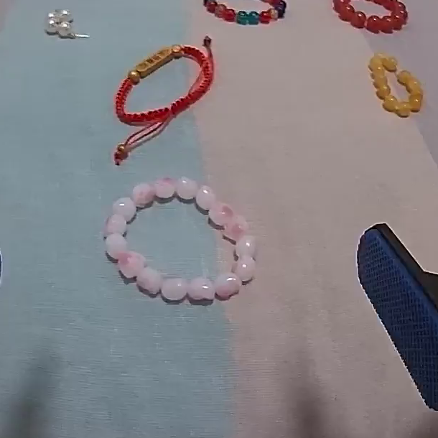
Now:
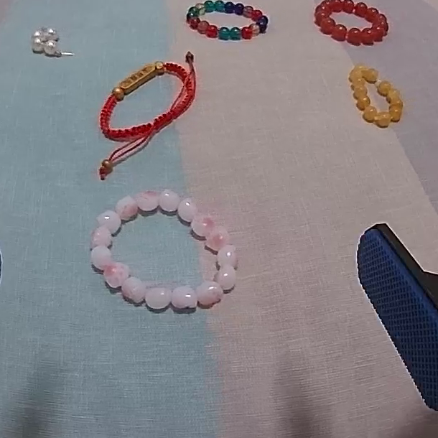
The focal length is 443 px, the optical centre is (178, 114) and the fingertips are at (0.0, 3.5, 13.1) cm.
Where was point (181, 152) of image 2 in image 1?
[199, 138]
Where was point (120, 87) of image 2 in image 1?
[137, 70]
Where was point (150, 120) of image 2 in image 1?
[167, 105]
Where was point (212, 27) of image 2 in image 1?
[229, 11]
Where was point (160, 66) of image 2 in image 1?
[177, 49]
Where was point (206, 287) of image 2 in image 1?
[224, 278]
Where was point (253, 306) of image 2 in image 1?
[270, 300]
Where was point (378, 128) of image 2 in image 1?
[398, 118]
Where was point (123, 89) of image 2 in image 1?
[139, 72]
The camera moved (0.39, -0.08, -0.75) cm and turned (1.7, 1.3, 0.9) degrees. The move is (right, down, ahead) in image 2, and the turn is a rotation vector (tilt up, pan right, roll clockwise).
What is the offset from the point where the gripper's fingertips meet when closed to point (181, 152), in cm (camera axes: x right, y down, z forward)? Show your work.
In image 1: (199, 138)
Lens distortion: small
With the camera's turn undone = (199, 138) rotated by (-1.7, -1.3, -0.9) degrees = (189, 151)
Shift in x = 189 - 181 = 8 px, too small to triangulate
Depth ≈ 26.2 cm
Right of the camera = (x - centre x) · depth / focal length = (181 - 178) · 26.2 / 443 = 0.2 cm
Down from the camera = (y - centre y) · depth / focal length = (152 - 114) · 26.2 / 443 = 2.2 cm
Offset = (right, down, depth) - fingertips = (0.2, 2.2, 26.2) - (0.0, 3.5, 13.1) = (0.2, -1.3, 13.1) cm
Between the fingers? no
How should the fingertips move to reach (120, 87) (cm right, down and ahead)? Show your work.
In image 1: (137, 70)
Lens distortion: small
With the camera's turn undone = (137, 70) rotated by (-1.7, -1.3, -0.9) degrees = (126, 84)
Shift in x = 126 - 120 = 6 px, too small to triangulate
Depth ≈ 29.6 cm
Right of the camera = (x - centre x) · depth / focal length = (120 - 178) · 29.6 / 443 = -3.9 cm
Down from the camera = (y - centre y) · depth / focal length = (87 - 114) · 29.6 / 443 = -1.8 cm
Offset = (right, down, depth) - fingertips = (-3.9, -1.8, 29.6) - (0.0, 3.5, 13.1) = (-3.9, -5.3, 16.5) cm
Between the fingers? no
